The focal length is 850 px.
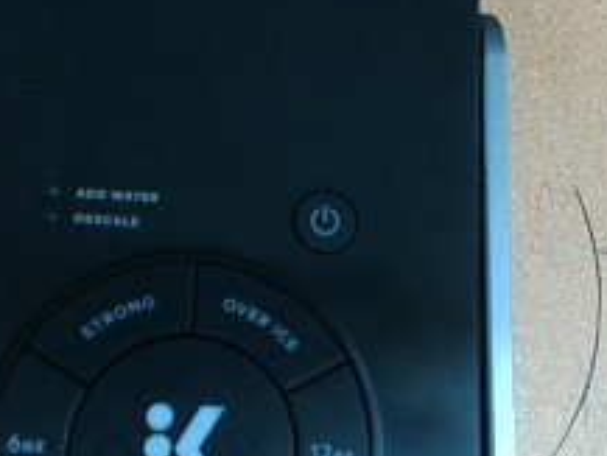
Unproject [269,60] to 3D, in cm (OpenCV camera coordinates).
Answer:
(-0.7, -3.3, 16.8)

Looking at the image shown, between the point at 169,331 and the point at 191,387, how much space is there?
0.42 inches

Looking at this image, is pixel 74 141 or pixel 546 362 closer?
pixel 74 141

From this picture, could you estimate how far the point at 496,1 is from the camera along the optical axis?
1.694ft

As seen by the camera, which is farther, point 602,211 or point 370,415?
point 602,211

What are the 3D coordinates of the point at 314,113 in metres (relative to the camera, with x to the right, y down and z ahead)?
(0.002, -0.022, 0.166)

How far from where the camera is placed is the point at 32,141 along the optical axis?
0.521ft

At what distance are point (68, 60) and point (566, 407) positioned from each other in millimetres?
385

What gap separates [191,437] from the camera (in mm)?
149

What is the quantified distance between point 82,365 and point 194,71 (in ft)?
0.194

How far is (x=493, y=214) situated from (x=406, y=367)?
3.5cm

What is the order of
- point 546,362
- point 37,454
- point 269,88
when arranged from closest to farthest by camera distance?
point 37,454, point 269,88, point 546,362

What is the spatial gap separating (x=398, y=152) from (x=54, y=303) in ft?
0.230

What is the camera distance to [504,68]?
0.563 feet

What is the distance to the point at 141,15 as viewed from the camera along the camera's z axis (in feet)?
0.548

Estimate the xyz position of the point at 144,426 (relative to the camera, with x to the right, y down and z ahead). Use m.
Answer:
(-0.028, 0.035, 0.148)

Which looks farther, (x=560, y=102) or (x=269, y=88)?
(x=560, y=102)

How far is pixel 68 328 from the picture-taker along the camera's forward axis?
151 mm

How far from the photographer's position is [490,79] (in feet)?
0.569

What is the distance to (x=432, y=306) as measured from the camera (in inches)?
6.31

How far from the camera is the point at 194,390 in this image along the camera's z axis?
151mm

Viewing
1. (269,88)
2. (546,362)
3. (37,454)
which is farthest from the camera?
(546,362)

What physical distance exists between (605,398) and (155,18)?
38.9 centimetres
